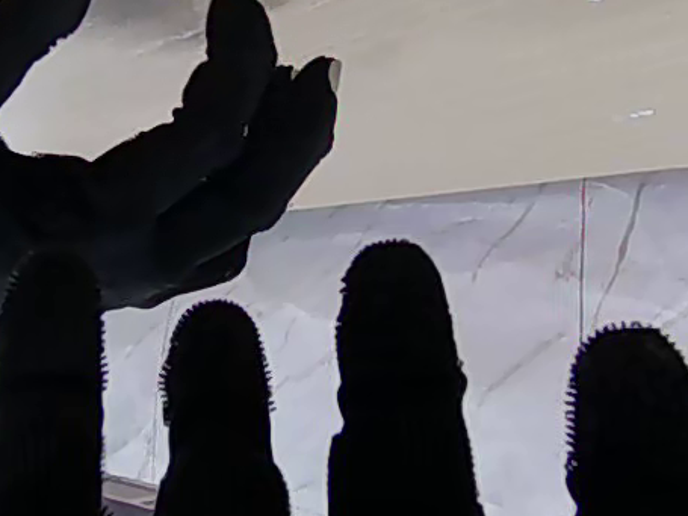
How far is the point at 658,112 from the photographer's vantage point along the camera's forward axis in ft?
1.354

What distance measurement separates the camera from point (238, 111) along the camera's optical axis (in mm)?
239

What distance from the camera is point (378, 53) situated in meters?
0.368

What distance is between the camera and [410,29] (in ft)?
1.118

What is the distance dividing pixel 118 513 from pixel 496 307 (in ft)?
1.650

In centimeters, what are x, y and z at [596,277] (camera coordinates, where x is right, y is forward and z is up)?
(16.9, 59.6, -1.2)

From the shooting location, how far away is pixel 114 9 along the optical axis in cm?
33.7

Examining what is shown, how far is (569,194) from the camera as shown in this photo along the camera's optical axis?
2.020 feet

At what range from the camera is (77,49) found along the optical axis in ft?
1.254

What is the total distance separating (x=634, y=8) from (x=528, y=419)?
14.46 inches

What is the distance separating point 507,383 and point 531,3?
372 mm

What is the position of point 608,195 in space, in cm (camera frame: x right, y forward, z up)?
(17.8, 59.8, 4.4)

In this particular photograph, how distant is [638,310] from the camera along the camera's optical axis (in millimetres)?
577

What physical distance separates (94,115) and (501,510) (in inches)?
15.54

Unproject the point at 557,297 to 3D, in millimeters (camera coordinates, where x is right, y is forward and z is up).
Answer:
(147, 612, -26)

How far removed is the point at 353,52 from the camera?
0.366 m

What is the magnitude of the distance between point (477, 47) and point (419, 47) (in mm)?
24
